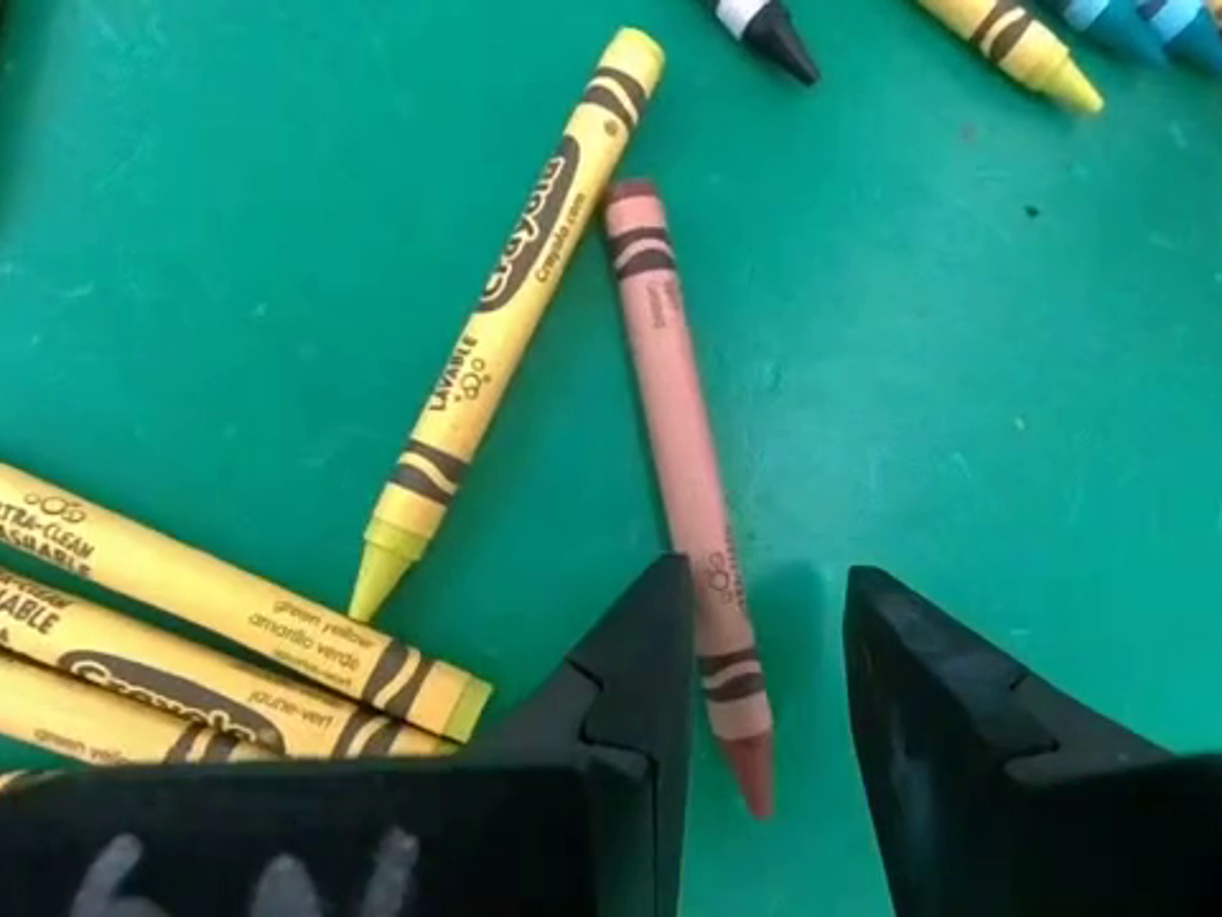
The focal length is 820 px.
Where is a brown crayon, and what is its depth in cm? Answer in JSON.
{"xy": [683, 459], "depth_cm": 11.6}
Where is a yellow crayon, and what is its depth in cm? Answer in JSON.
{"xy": [502, 301], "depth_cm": 11.2}
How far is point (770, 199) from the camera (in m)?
0.128
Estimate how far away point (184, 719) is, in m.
0.099
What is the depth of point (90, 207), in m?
0.109
